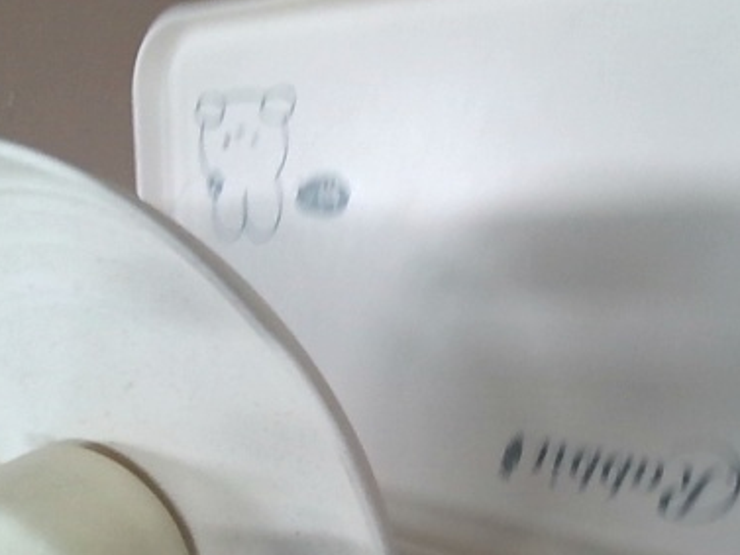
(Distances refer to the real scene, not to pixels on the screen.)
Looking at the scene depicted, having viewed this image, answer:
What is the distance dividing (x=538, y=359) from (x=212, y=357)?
14.2 centimetres

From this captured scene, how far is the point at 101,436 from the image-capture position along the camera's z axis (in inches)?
7.35

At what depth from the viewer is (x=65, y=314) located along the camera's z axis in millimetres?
179

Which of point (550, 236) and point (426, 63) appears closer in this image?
point (550, 236)

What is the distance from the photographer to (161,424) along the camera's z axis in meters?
0.175

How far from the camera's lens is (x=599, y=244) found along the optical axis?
25.0 cm

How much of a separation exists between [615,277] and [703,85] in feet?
0.214

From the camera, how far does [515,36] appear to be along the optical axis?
263 millimetres

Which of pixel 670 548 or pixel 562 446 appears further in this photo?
pixel 562 446

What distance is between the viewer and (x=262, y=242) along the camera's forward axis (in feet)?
1.120

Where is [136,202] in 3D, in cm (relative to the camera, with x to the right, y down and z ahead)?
(-4.2, -1.3, 14.3)

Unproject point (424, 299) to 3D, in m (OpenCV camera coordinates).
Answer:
(0.022, 0.009, 0.293)

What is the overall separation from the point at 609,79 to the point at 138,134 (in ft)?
0.748

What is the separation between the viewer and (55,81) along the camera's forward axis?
428 mm

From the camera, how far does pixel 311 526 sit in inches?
6.36

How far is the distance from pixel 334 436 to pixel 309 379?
1.2cm

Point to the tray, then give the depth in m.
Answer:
[601,299], 0.250 m

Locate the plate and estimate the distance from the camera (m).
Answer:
(53, 316), 0.181 m

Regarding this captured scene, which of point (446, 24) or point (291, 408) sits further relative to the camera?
point (446, 24)
